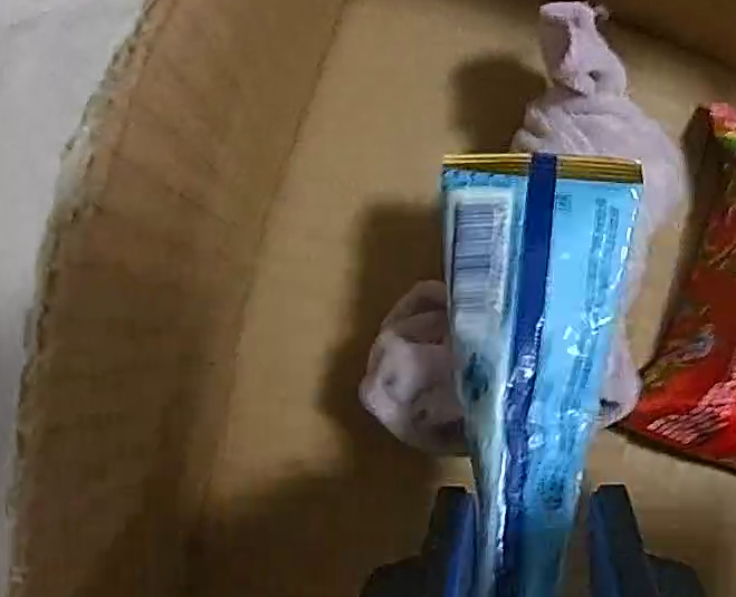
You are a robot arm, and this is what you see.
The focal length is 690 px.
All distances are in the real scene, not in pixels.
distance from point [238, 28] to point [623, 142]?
About 3.5 inches.
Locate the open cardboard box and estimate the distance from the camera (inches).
[251, 37], 4.8 inches
